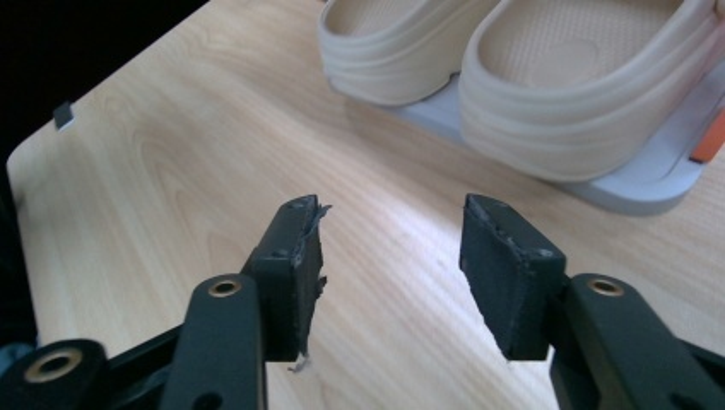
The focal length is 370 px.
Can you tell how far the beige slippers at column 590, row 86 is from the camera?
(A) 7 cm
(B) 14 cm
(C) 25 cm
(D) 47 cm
(B)
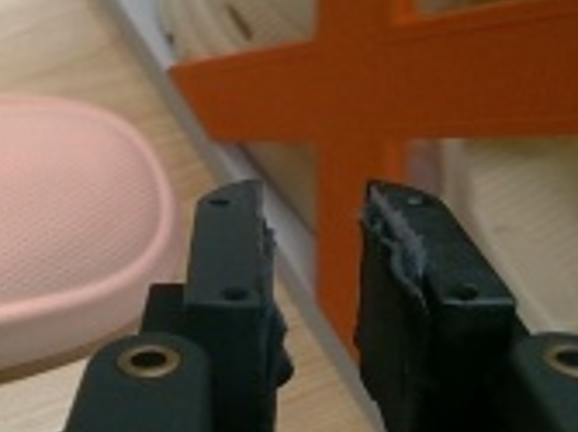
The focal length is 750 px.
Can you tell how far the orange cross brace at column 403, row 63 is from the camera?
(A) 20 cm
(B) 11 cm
(A)
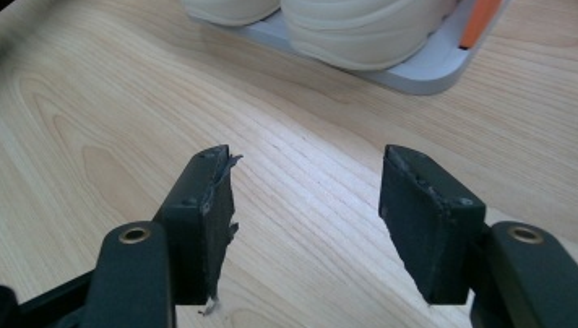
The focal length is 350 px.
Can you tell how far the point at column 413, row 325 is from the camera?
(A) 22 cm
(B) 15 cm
(B)
